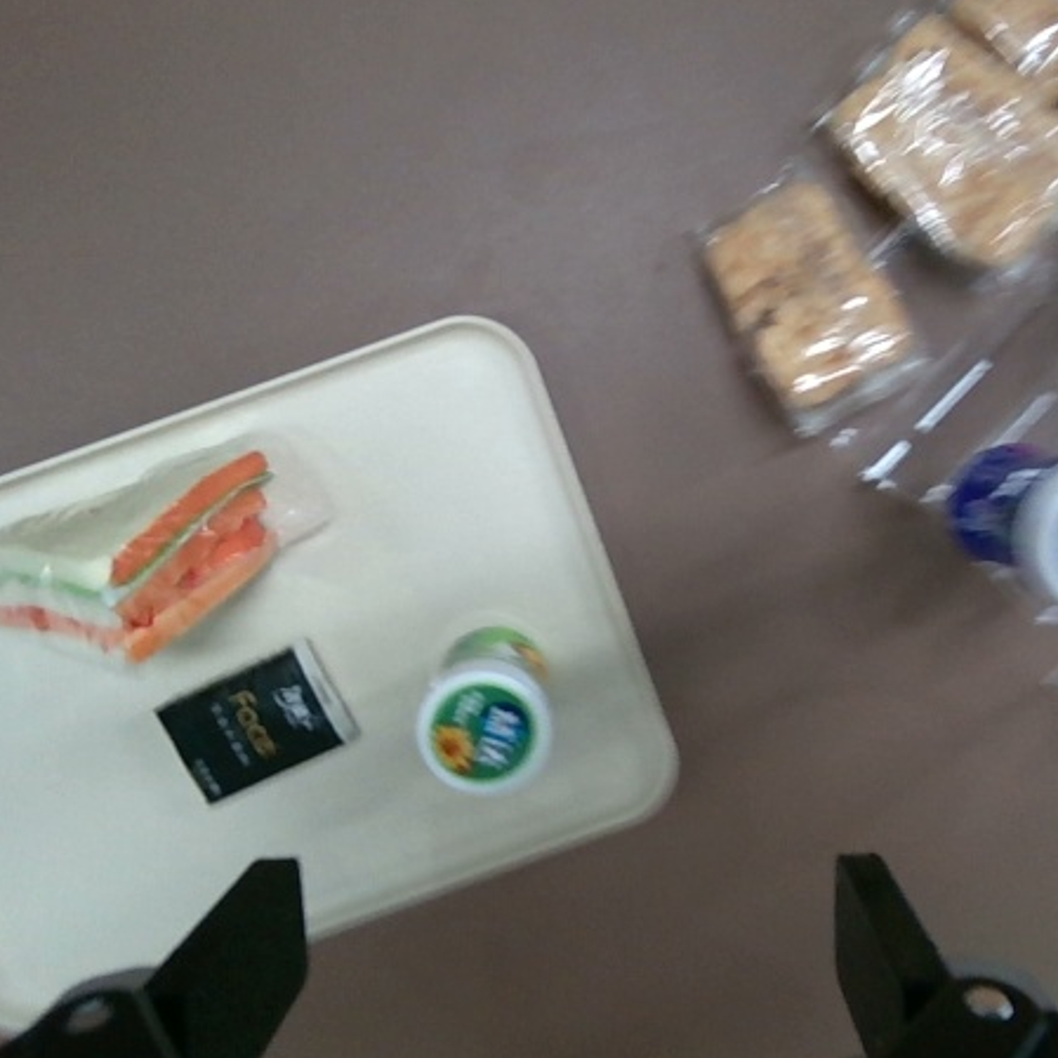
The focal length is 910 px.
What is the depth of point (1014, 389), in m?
0.46
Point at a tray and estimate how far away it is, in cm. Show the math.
Position in the image: (55, 851)
Edge pixels: (145, 428), (324, 934)
Size in pixels = √((324 − 145)² + (934 − 428)²) = 537 px
Physical size ≈ 27.2 cm
Distance = focal length × physical size / size in pixels = 910 × 27.2 / 537 = 46.1 cm
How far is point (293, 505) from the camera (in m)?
0.44
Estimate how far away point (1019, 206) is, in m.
0.40
